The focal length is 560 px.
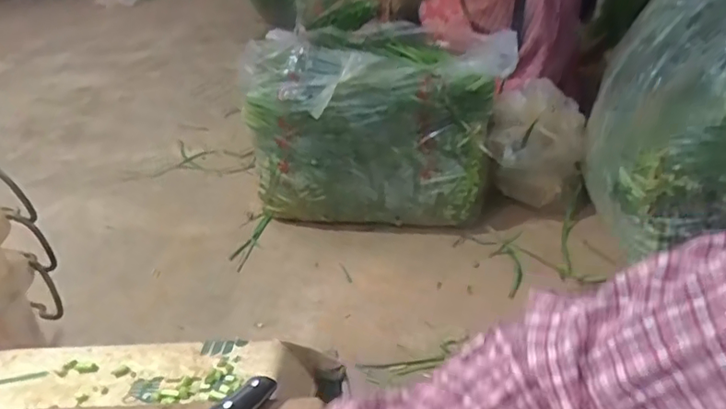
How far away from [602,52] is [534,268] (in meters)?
0.554

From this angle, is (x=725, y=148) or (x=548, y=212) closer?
(x=725, y=148)

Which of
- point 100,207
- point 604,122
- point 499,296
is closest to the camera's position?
point 604,122

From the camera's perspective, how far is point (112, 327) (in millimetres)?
1113

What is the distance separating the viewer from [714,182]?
834 mm

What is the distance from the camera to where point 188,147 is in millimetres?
1645

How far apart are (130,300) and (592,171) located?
95.1cm

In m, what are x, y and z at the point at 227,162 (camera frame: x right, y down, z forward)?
(-0.363, -0.112, 1.502)

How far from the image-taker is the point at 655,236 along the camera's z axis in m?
0.910

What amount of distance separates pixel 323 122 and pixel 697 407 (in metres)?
0.908

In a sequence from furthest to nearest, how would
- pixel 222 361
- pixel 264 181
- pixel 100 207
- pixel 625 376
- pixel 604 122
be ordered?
pixel 100 207, pixel 264 181, pixel 604 122, pixel 222 361, pixel 625 376

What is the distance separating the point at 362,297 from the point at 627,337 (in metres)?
0.836

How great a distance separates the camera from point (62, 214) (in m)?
1.400

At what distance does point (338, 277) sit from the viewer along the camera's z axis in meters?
1.133

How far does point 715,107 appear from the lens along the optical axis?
79.0 centimetres

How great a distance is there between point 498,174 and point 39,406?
79.2 centimetres

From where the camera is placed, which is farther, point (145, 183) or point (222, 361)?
point (145, 183)

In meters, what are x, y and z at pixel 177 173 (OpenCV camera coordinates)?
(-0.509, -0.085, 1.543)

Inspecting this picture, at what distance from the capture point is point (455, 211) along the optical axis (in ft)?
3.534

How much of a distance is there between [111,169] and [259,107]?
2.323ft

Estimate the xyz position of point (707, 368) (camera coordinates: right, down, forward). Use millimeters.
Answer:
(143, 68, 233)

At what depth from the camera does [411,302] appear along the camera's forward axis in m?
1.055

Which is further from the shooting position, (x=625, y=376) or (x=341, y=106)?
(x=341, y=106)
